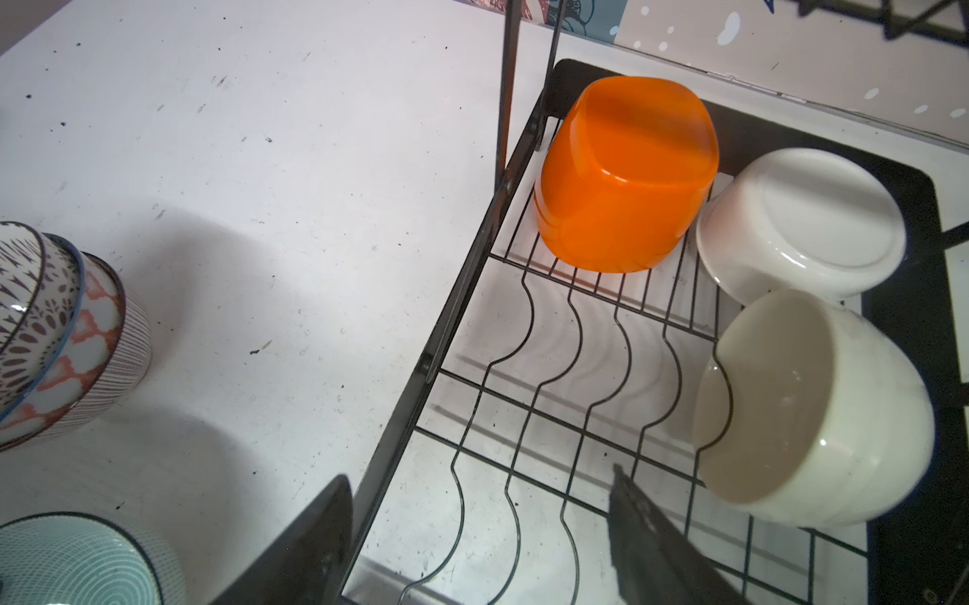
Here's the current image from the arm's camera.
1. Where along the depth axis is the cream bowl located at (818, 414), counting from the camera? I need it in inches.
I'd say 5.6 inches.
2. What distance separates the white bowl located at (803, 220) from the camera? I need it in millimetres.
Estimated at 215 millimetres.
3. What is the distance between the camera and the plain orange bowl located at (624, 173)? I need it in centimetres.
It's roughly 19.5 centimetres from the lens.
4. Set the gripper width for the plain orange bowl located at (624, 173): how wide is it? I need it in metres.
0.101 metres or so.
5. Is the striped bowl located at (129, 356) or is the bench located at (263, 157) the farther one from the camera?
The bench is more distant.
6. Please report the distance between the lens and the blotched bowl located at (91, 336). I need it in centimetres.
The depth is 18.4 centimetres.
